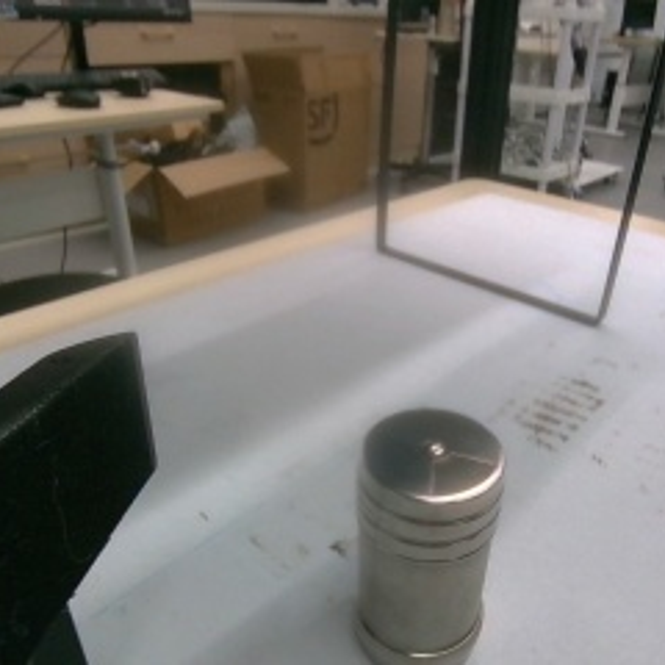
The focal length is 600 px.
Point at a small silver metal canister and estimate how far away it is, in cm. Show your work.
Pixel: (433, 458)
Endpoints: (361, 537), (489, 537)
Size in pixels = 489 - 361 = 128 px
True size ≈ 3.5 cm
Distance = focal length · true size / size in pixels = 600 · 3.5 / 128 = 16.4 cm
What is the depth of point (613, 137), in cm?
457.2
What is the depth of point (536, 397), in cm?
33.3
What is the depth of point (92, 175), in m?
1.67
